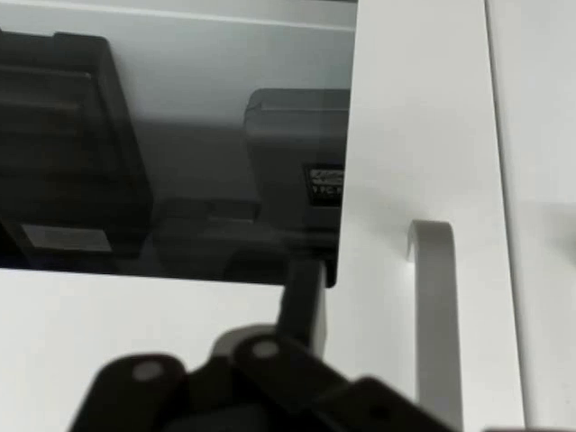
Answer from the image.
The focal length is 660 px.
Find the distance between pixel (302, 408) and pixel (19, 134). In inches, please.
14.7
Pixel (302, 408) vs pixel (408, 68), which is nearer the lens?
pixel (302, 408)
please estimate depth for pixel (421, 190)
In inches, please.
10.3
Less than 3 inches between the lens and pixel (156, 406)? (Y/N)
N
